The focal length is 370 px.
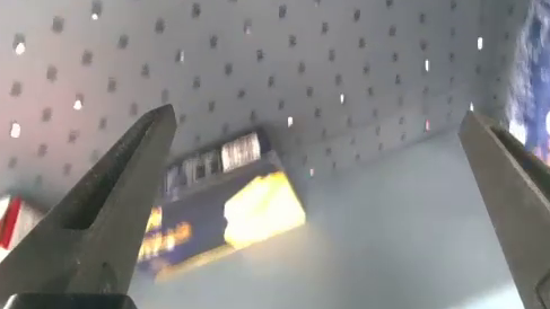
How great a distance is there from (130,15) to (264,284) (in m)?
0.243

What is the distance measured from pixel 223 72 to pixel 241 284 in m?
0.193

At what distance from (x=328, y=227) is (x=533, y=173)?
268 mm

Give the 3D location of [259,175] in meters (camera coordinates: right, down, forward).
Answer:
(-0.012, 0.016, 0.300)

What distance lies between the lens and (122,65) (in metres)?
0.249

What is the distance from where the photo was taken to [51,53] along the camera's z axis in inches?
9.11

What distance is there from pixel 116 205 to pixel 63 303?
25mm

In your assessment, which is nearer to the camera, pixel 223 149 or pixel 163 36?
pixel 163 36

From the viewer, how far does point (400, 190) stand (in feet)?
1.154

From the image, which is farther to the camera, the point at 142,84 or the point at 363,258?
the point at 363,258

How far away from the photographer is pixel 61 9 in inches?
8.47

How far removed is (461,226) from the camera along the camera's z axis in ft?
1.032

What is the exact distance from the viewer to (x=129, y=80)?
0.847 ft

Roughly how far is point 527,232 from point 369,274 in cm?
24.1

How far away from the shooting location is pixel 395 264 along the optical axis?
312 mm

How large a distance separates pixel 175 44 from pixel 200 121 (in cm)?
7.0

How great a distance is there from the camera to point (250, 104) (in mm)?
297

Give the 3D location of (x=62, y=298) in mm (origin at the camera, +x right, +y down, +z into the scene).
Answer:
(-37, 25, 66)

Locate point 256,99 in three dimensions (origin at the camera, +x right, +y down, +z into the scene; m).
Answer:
(-0.014, -0.044, 0.296)

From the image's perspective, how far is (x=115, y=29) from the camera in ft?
0.757

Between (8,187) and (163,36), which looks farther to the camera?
(8,187)
